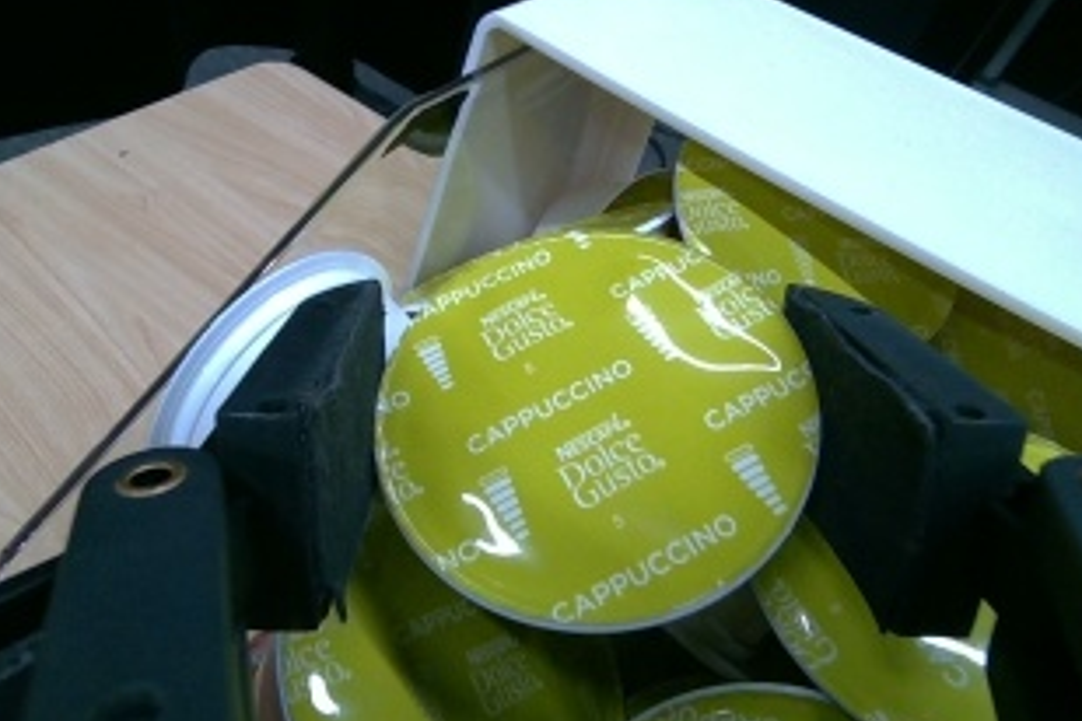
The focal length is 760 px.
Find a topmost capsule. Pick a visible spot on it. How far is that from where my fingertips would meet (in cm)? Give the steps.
Where the fingertips would meet: at (577, 358), depth ~ 11.2 cm
Topmost capsule: at (600, 421), depth ~ 8.6 cm
Ahead = object depth - fingertip depth = 8.6 - 11.2 = -2.6 cm
Right of the fingertips ~ 0.1 cm
Down from the fingertips ~ 0.6 cm
Distance = sqrt(ahead**2 + right**2 + down**2) = sqrt((-2.6)**2 + 0.1**2 + 0.6**2) = 2.7 cm
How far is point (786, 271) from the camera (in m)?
0.124
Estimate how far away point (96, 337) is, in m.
0.370
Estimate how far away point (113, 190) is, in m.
0.439
